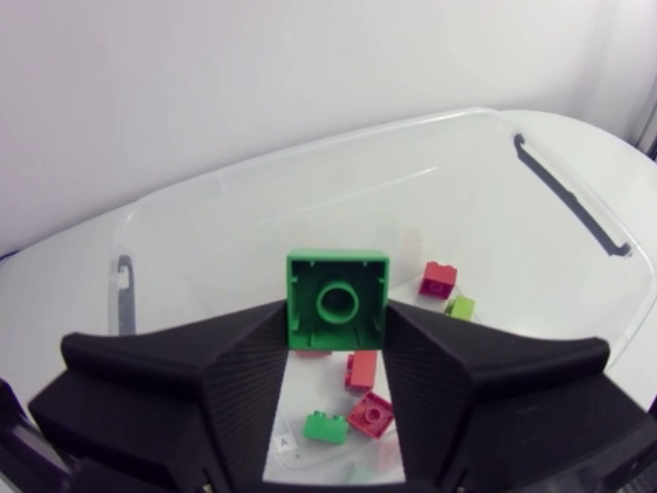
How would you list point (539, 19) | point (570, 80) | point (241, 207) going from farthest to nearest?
point (570, 80) → point (539, 19) → point (241, 207)

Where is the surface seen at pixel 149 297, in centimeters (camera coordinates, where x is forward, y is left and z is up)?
(15.2, 10.0, -3.0)

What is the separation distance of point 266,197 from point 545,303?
315 millimetres

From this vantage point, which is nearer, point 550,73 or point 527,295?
point 527,295

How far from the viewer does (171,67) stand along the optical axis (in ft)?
0.992

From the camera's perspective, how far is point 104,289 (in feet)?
1.069

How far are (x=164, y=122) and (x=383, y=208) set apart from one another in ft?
1.069

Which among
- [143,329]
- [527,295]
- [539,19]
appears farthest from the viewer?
[539,19]

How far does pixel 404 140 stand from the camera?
192mm

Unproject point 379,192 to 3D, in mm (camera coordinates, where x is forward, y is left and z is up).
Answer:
(213, -36, 38)

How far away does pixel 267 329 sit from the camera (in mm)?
77

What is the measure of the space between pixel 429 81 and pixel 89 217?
62.2 centimetres

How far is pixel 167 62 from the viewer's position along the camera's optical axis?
0.968 ft

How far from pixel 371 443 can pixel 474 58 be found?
58.5 cm

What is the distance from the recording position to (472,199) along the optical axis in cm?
25.8

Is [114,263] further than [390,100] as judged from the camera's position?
No

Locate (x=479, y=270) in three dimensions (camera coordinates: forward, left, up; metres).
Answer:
(0.320, -0.170, -0.029)

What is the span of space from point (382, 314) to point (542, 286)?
309mm

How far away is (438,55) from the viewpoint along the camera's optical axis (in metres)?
0.413

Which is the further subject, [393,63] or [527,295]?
[393,63]

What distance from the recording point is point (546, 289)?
0.967 feet

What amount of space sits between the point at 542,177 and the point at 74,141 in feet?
1.768

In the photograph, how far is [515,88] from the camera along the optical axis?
1.689 feet
